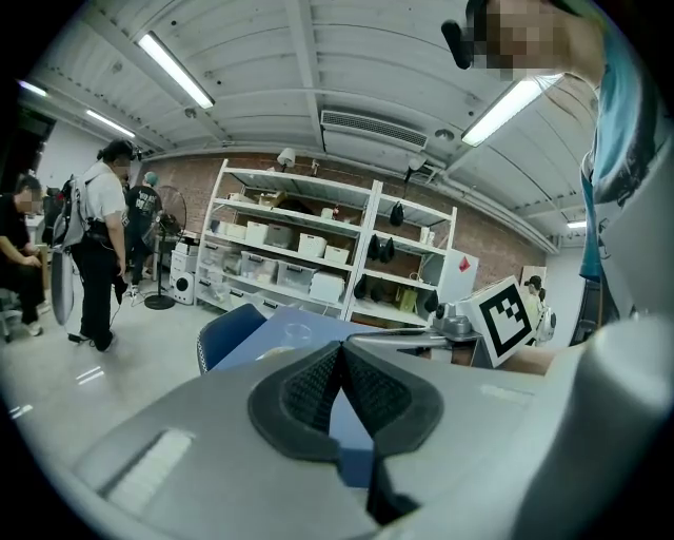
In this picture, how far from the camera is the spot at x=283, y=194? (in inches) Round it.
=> Around 68 inches.
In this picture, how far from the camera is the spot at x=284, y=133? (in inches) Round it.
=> Around 80 inches.
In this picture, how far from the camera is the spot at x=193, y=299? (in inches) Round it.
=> Around 64 inches.
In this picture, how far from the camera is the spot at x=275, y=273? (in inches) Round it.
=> Around 67 inches.
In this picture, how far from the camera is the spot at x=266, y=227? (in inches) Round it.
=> Around 63 inches.
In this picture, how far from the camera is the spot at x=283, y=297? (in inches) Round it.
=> Around 67 inches.
